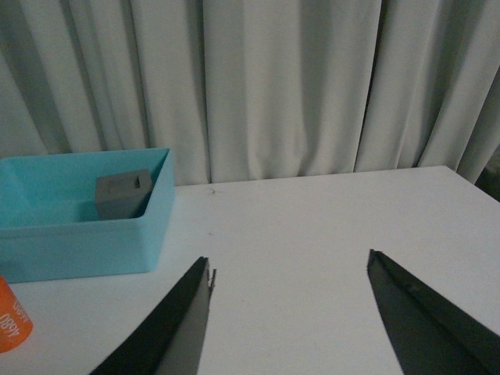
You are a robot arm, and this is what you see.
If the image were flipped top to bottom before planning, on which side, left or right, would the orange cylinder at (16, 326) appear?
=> left
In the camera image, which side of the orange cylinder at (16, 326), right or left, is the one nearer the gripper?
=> right
